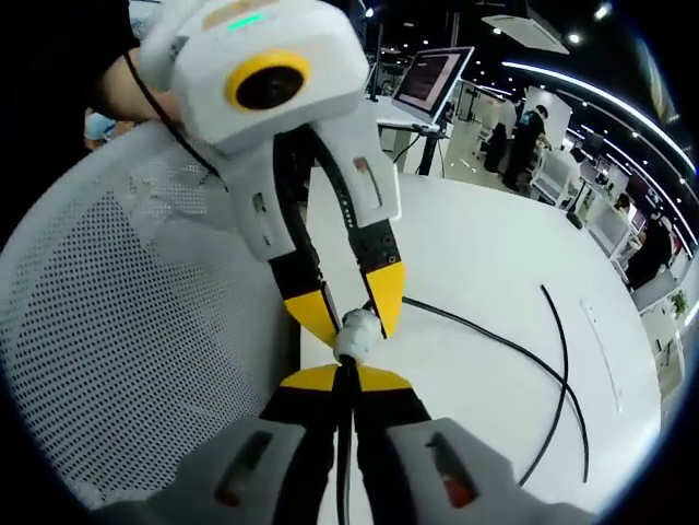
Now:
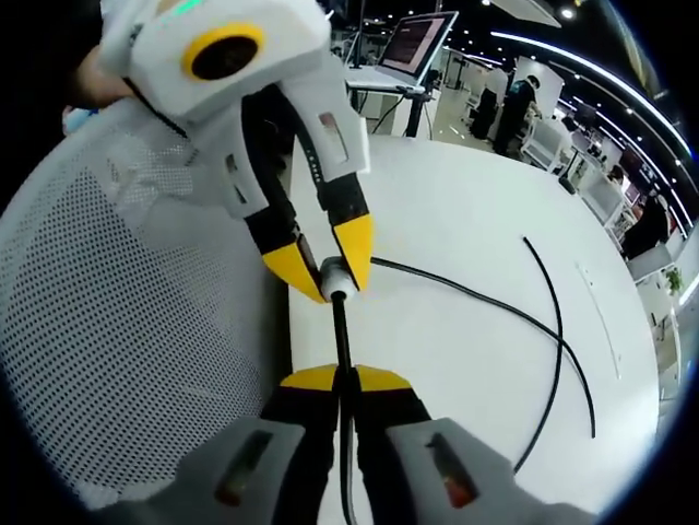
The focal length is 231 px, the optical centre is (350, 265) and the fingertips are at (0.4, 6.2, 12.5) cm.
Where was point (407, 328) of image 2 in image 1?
[421, 365]
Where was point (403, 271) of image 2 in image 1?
[419, 308]
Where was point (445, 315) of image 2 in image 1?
[457, 353]
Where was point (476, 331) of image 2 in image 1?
[486, 370]
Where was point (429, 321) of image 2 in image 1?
[442, 358]
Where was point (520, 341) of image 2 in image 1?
[527, 381]
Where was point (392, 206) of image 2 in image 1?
[409, 243]
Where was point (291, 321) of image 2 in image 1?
[302, 349]
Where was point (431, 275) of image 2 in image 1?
[446, 313]
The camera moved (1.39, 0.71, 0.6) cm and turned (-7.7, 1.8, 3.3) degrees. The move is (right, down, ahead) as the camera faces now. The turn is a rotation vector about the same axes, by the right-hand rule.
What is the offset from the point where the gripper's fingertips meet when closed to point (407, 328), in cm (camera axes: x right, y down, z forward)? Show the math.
Match in image 1: (421, 365)
Lens distortion: small
Without the rotation = (421, 365) rotated by (7.7, -1.8, -3.3) degrees = (415, 326)
Disparity in x = 415 − 407 = 8 px, too small to triangulate
Depth by eye ≈ 22.4 cm
Right of the camera ≈ 5.9 cm
Down from the camera ≈ 6.5 cm
Offset = (right, down, depth) − fingertips = (5.9, 6.5, 22.4) − (0.4, 6.2, 12.5) = (5.5, 0.3, 9.9) cm
Between the fingers? no
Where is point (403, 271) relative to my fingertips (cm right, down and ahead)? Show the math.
Match in image 1: (419, 308)
Lens distortion: small
Without the rotation = (419, 308) rotated by (7.7, -1.8, -3.3) degrees = (412, 273)
Disparity in x = 412 − 403 = 9 px, too small to triangulate
Depth by eye ≈ 26.6 cm
Right of the camera = (x − centre x) × depth / focal length = (403 − 350) × 26.6 / 231 = 6.1 cm
Down from the camera = (y − centre y) × depth / focal length = (271 − 265) × 26.6 / 231 = 0.7 cm
Offset = (right, down, depth) − fingertips = (6.1, 0.7, 26.6) − (0.4, 6.2, 12.5) = (5.7, -5.5, 14.1) cm
Between the fingers? no
